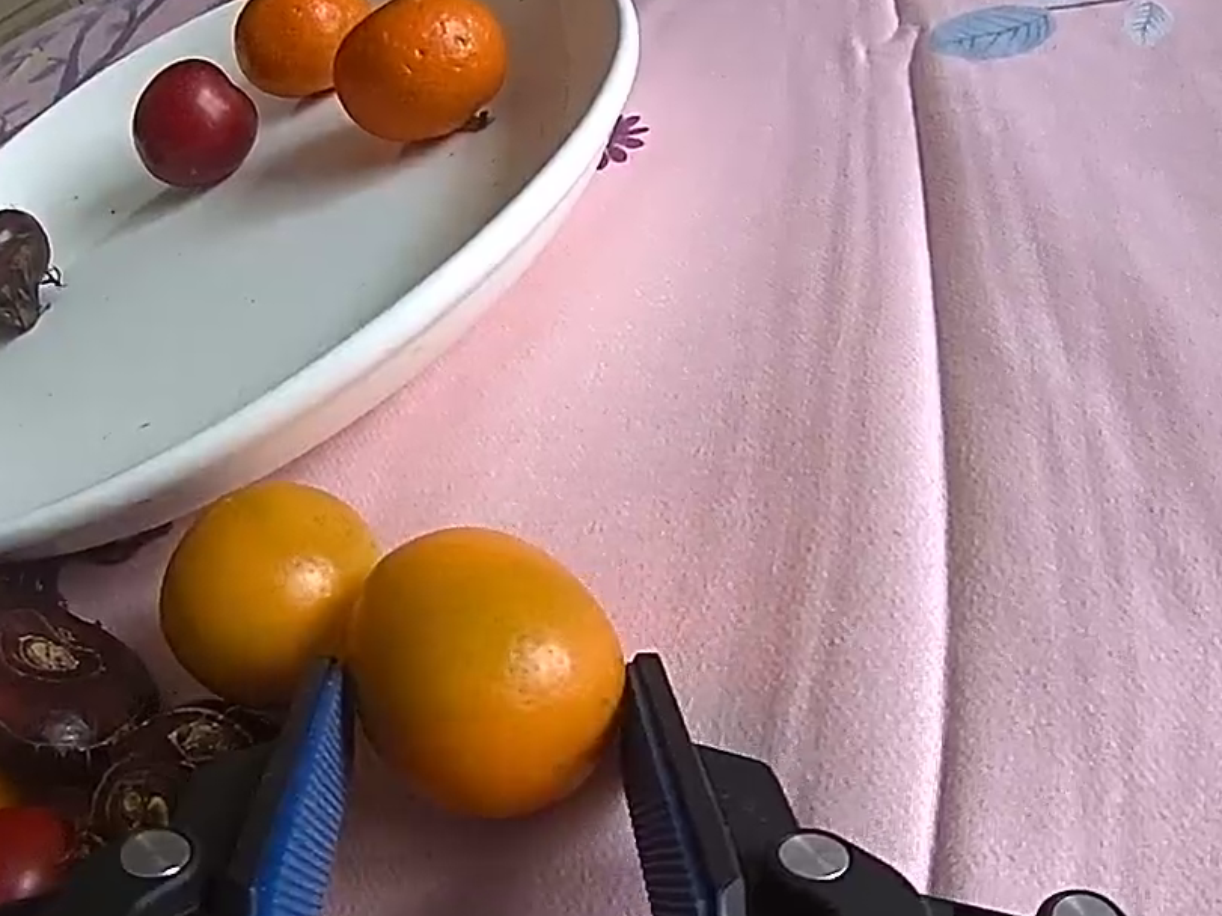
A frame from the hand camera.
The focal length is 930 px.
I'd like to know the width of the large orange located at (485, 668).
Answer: 3.5 centimetres
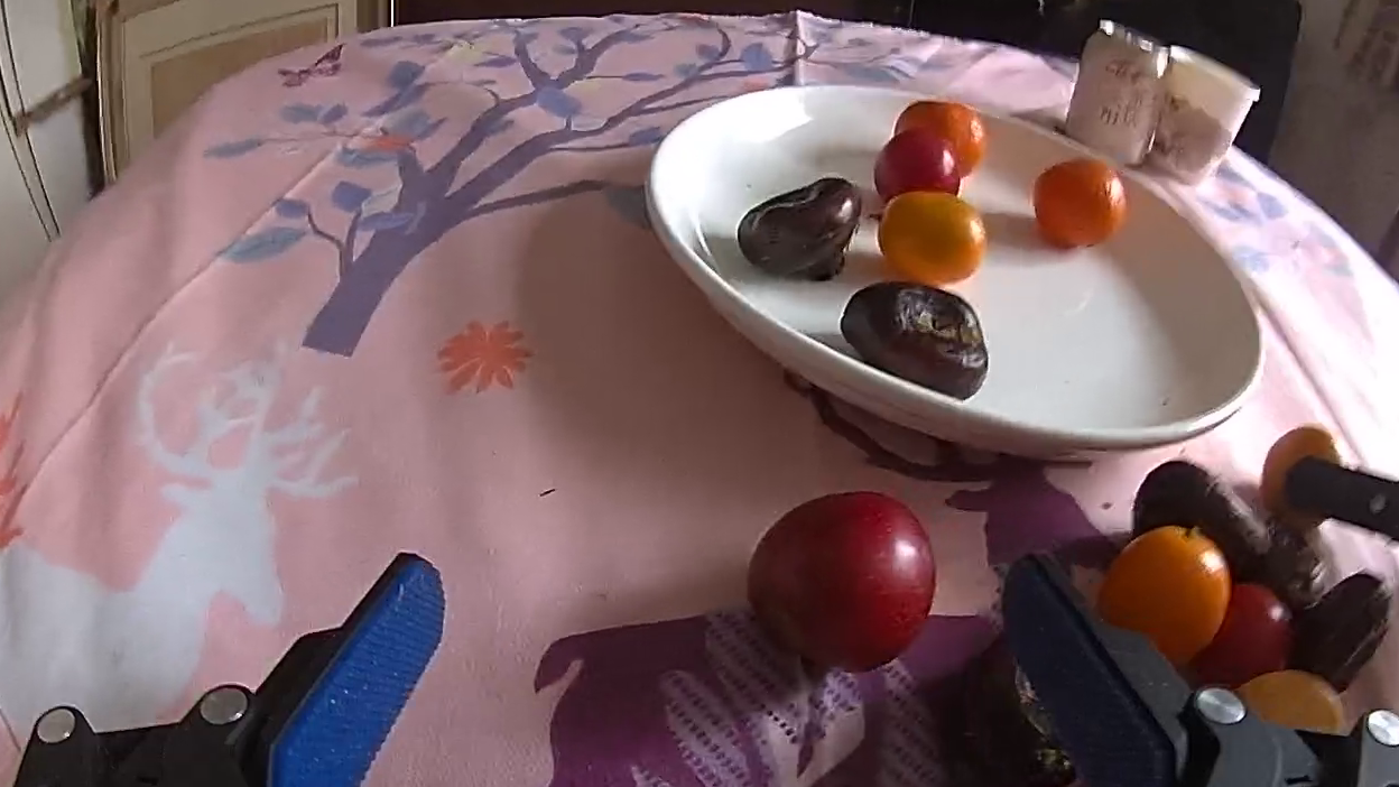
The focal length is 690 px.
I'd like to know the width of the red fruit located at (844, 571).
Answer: 3.8 centimetres
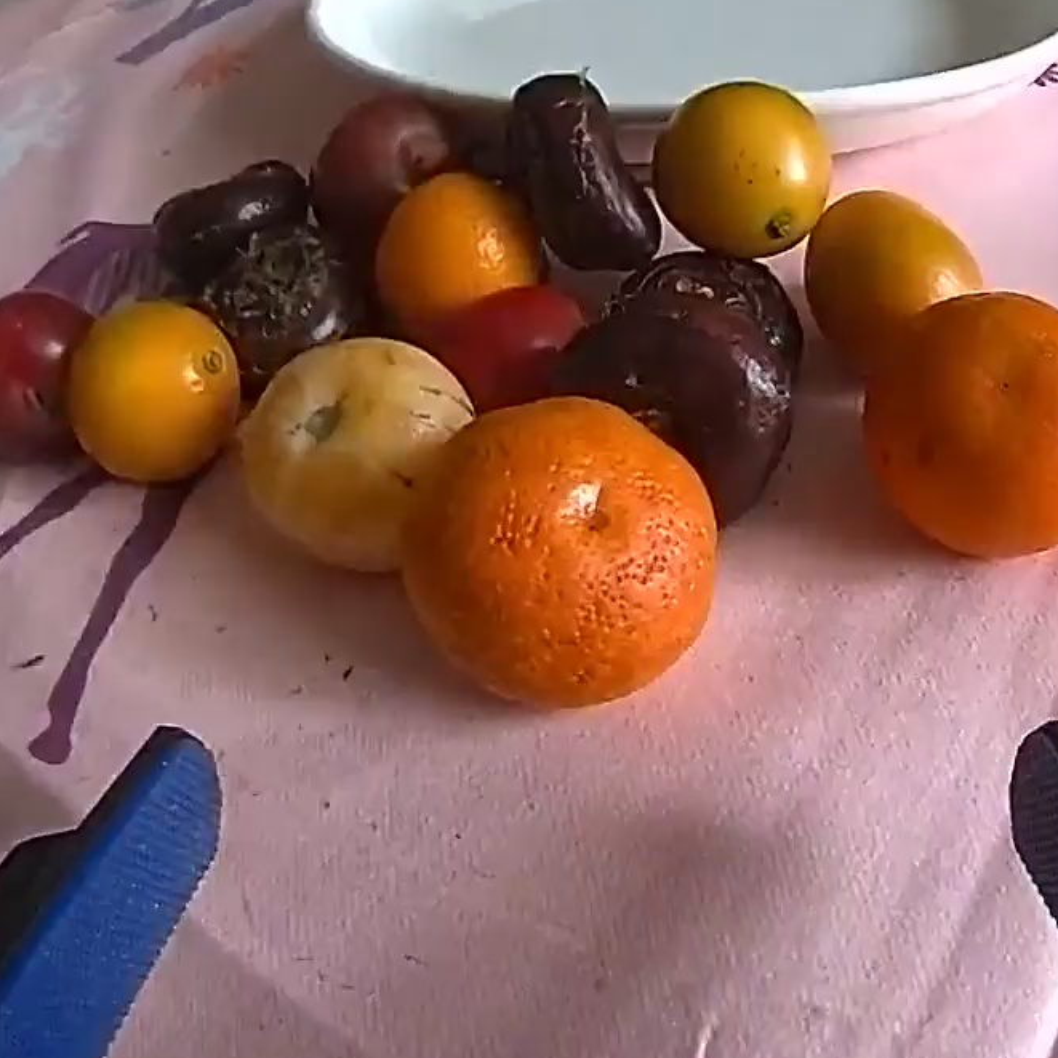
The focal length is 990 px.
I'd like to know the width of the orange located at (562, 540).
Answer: 4.5 centimetres
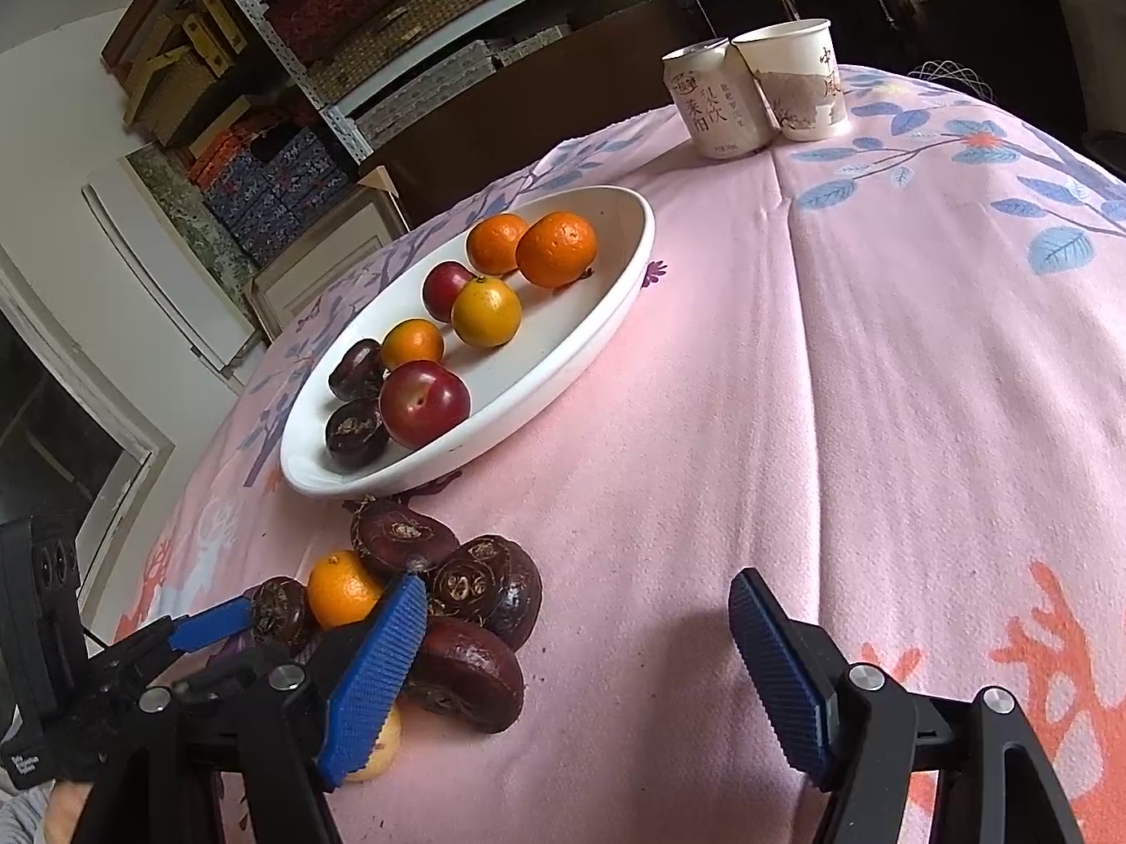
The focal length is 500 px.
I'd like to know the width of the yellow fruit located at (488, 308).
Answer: 3.6 centimetres
